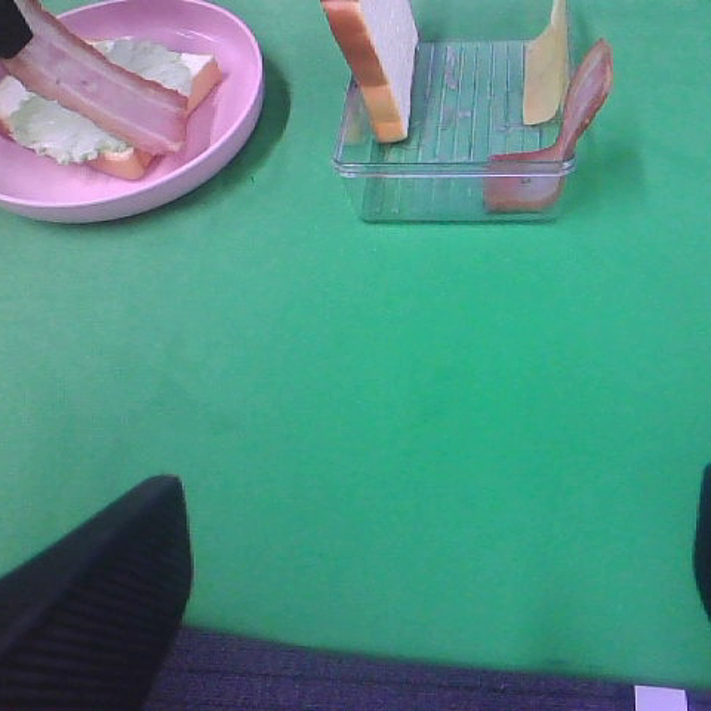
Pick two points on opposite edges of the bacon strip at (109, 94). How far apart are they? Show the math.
Actual size ≈ 10.1 cm
Edges: (29, 42), (182, 142)
Size in the image = √((182 - 29)² + (142 - 42)²) = 183 px
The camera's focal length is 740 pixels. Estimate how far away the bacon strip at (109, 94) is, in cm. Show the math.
Distance from the camera = focal length × actual size / size in the image = 740 × 10.1 / 183 = 40.8 cm
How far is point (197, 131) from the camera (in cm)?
48.8
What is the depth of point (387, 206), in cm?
42.7
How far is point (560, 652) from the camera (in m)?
0.30
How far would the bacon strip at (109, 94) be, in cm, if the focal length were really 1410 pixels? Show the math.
Distance from the camera = focal length × actual size / size in the image = 1410 × 10.1 / 183 = 77.8 cm
